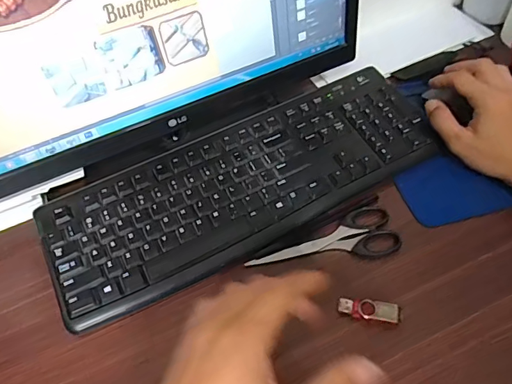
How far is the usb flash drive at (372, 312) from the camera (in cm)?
38.8
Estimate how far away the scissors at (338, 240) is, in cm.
43.7
